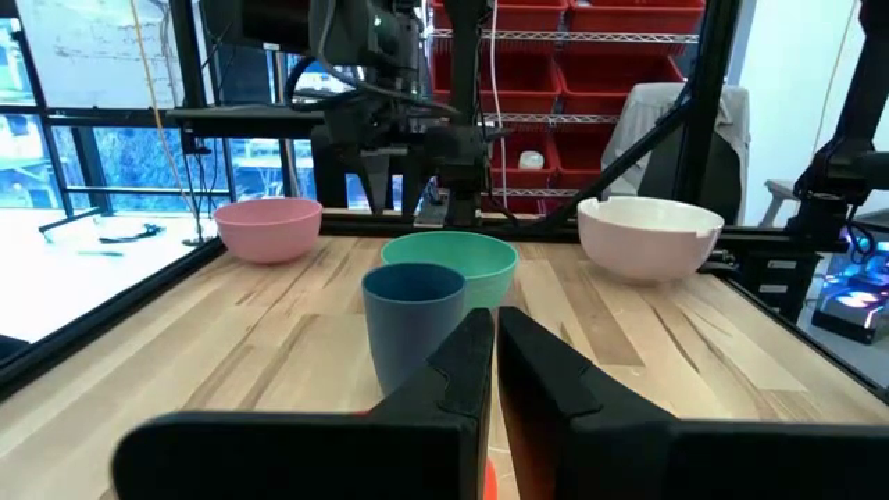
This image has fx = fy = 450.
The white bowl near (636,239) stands 0.088 metres high.
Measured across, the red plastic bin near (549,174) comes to 0.254 metres.
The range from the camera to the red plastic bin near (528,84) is 2.122 metres.
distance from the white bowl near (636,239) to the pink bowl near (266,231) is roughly 0.465 metres
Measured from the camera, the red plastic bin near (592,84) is 2.103 metres away.
